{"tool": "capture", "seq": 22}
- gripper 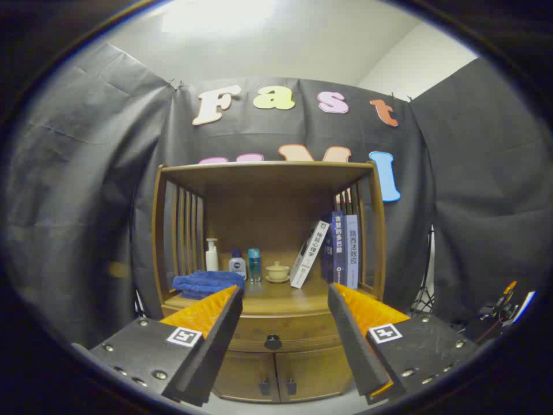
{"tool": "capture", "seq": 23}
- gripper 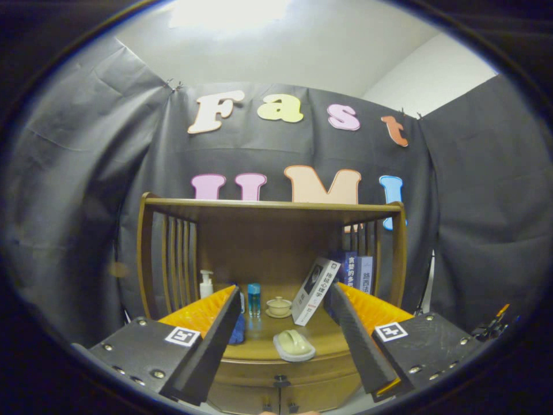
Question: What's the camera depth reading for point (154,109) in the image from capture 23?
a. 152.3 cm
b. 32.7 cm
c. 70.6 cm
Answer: c.

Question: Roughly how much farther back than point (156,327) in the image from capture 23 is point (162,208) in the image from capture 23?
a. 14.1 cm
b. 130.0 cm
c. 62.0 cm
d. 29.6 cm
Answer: d.

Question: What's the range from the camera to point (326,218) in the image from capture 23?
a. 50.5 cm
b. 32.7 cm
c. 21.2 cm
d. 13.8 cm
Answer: a.

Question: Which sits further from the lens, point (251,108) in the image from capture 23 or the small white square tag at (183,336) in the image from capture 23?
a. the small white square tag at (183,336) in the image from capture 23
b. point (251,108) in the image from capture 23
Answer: b.

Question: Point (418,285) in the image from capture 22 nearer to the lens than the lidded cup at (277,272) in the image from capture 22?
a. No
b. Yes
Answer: a.

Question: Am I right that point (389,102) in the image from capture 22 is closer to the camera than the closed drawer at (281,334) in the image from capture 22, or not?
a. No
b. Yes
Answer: a.

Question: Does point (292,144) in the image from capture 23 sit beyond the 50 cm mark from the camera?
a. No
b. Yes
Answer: b.

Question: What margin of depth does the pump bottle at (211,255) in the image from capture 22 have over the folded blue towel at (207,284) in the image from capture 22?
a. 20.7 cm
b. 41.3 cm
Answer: a.

